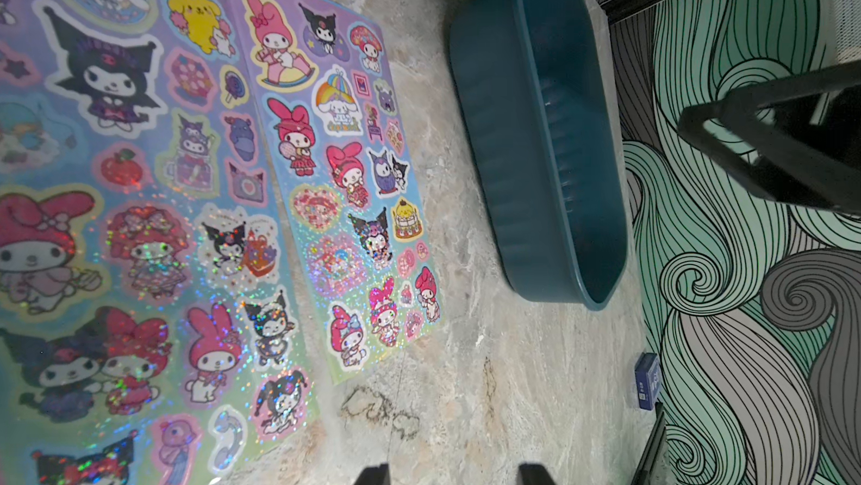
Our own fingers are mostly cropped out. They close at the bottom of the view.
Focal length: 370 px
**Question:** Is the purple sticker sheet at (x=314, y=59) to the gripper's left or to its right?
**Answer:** To line up with the purple sticker sheet at (x=314, y=59), the gripper must shift left.

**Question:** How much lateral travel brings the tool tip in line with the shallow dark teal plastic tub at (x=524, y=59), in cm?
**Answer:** With respect to the gripper tips, the lateral displacement of the shallow dark teal plastic tub at (x=524, y=59) is 4.4 centimeters to the right.

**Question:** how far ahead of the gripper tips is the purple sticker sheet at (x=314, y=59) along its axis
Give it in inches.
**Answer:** To be level with the purple sticker sheet at (x=314, y=59), the gripper must still advance 5.5 inches.

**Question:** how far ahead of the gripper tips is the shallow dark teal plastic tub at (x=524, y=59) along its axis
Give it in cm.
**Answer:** The forward distance from the fingertips along the tool axis to the shallow dark teal plastic tub at (x=524, y=59) is 20.0 centimeters.

